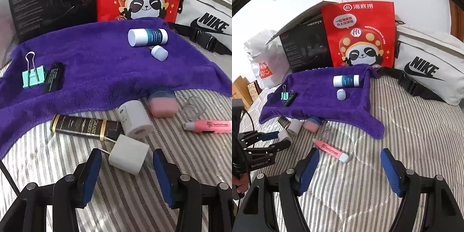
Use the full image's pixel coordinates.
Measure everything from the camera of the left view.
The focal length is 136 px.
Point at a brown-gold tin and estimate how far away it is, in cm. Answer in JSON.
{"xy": [85, 127], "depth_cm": 13.5}
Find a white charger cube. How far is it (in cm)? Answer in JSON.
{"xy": [128, 157], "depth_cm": 10.7}
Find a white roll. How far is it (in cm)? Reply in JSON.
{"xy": [135, 118], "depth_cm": 12.6}
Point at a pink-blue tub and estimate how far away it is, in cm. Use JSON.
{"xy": [162, 103], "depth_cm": 14.9}
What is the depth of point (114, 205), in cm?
10.4
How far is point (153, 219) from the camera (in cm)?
9.7
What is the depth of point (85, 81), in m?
0.178
